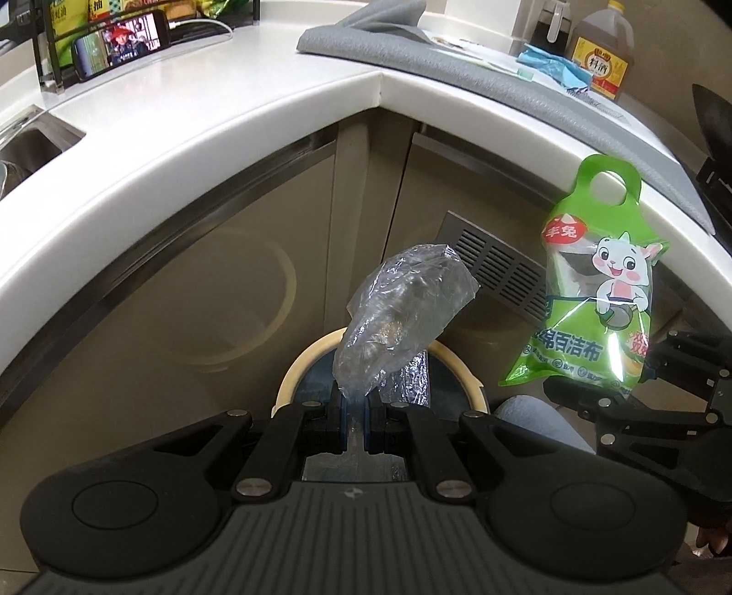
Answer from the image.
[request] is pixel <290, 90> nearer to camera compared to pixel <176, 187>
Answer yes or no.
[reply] no
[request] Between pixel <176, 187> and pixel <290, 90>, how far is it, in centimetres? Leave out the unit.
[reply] 11.9
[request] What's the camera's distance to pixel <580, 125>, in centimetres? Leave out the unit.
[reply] 23.9
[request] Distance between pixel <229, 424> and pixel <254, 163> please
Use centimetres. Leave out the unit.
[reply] 20.0
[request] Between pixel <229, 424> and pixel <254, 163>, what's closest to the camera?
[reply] pixel <229, 424>
